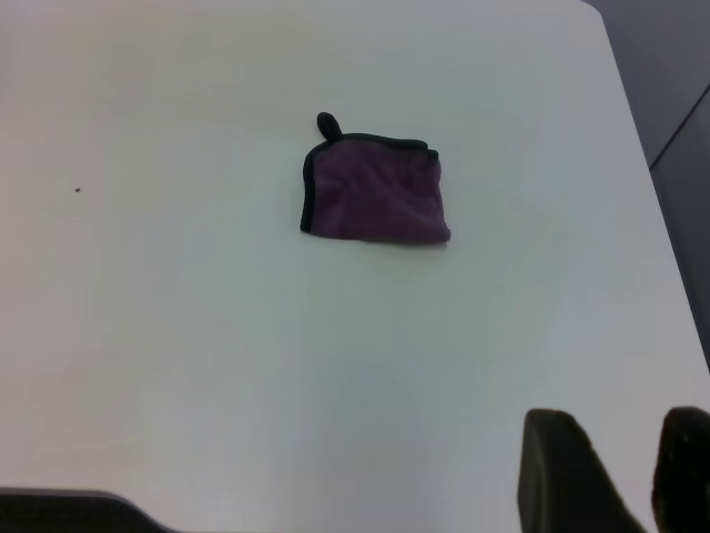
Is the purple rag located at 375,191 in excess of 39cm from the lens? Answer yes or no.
yes
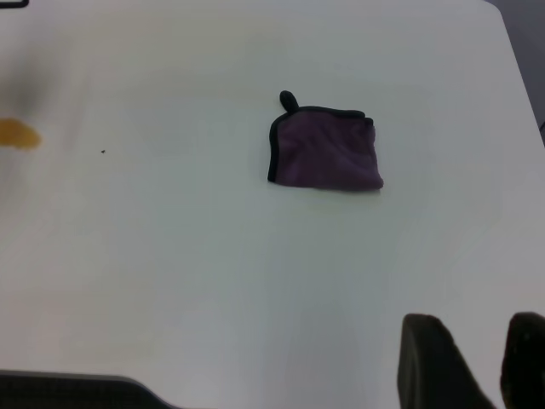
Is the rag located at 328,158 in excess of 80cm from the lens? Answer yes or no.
no
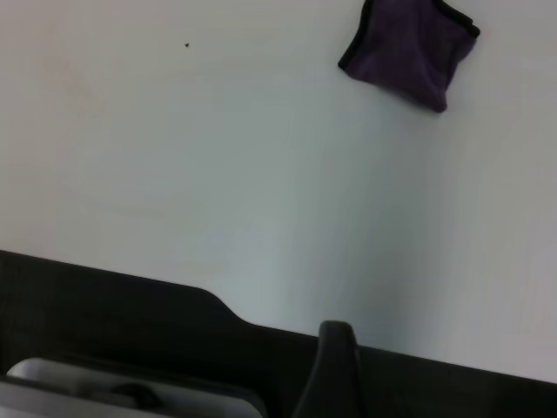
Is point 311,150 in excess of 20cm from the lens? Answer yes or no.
yes
